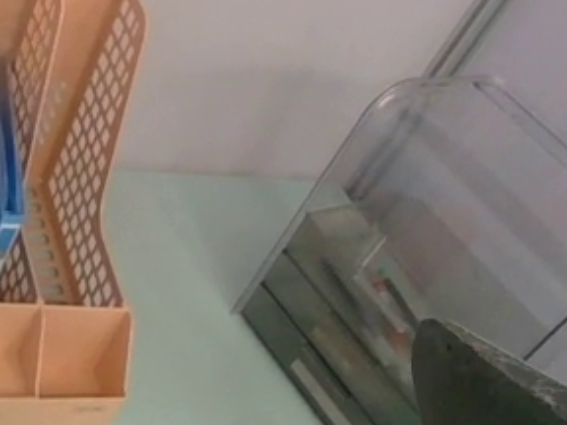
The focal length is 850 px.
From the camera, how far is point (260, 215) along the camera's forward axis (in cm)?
110.0

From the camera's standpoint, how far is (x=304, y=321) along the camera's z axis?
0.870 meters

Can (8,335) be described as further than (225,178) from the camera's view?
No

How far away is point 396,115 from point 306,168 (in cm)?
42.2

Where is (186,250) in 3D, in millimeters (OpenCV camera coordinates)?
(-115, 45, 974)

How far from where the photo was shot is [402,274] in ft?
2.617

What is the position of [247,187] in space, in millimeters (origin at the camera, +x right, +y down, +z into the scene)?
(-52, -32, 1132)

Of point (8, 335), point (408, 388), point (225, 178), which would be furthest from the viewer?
point (225, 178)

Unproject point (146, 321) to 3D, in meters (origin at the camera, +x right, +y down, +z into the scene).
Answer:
(-0.142, 0.112, 0.858)

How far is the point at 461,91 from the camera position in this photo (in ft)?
2.773

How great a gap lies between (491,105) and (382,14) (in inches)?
10.36

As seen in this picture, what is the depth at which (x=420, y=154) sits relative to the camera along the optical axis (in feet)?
2.636

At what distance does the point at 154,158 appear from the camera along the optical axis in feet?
3.462

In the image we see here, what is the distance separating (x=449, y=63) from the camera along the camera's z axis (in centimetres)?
116.2

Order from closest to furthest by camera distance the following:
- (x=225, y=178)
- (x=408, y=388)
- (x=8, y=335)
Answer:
(x=8, y=335) → (x=408, y=388) → (x=225, y=178)

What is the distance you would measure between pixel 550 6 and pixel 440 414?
3.356ft

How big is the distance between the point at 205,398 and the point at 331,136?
486 millimetres

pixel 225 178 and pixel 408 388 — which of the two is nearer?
pixel 408 388

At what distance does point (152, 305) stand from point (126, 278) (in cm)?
4.2

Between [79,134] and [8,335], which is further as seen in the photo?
[79,134]

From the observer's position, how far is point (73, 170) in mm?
849

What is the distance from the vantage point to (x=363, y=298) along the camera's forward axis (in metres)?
0.824

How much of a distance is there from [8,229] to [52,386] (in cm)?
16.9
